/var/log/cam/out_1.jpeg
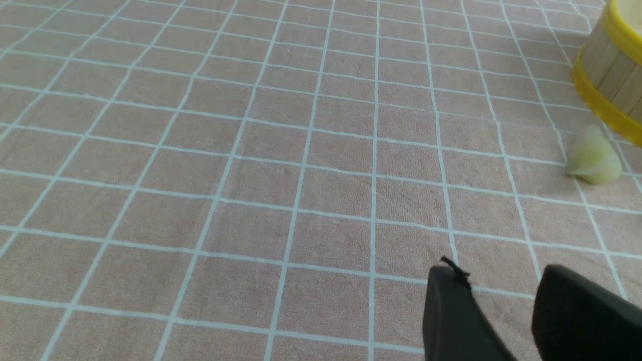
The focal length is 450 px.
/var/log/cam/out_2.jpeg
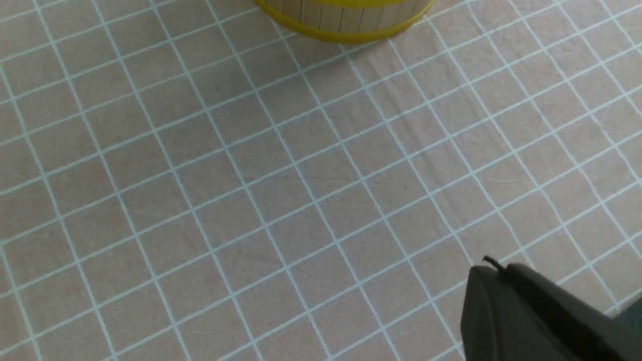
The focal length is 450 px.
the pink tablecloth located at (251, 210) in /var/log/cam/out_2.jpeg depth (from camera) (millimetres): 392
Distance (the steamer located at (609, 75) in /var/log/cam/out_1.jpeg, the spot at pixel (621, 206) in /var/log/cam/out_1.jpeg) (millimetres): 125
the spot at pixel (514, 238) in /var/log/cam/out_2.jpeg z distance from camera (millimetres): 413
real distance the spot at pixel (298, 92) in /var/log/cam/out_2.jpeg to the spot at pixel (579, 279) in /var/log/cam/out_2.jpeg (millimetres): 307
